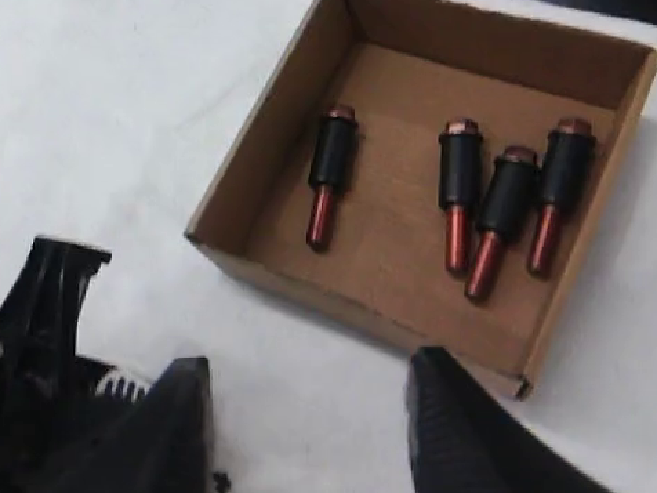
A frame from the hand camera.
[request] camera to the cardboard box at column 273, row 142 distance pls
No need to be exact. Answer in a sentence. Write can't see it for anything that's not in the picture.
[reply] Along the camera's viewing axis, the cardboard box at column 273, row 142 is 323 mm out.
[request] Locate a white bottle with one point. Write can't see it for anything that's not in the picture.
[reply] can't see it
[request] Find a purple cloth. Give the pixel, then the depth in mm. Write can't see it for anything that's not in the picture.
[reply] can't see it
